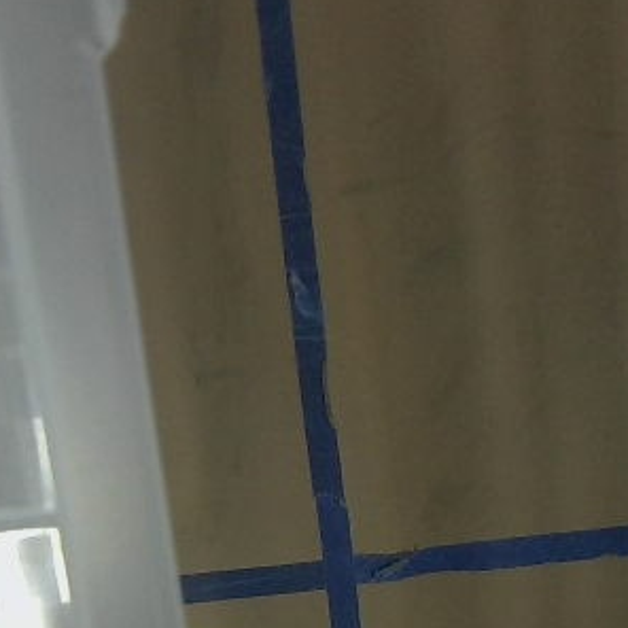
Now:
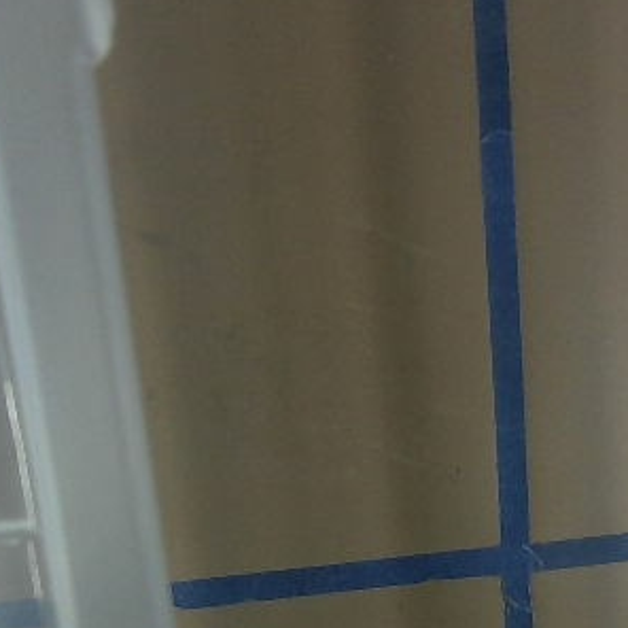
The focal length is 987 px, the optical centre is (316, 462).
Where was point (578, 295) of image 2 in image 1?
out of view
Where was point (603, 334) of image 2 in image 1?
out of view
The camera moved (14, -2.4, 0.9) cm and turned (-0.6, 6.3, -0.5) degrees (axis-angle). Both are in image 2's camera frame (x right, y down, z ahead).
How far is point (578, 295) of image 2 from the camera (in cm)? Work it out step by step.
Match in image 1: out of view, so can't triangulate
Depth ≈ 31.1 cm
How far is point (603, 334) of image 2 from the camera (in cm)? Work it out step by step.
Match in image 1: out of view, so can't triangulate
Depth ≈ 31.5 cm
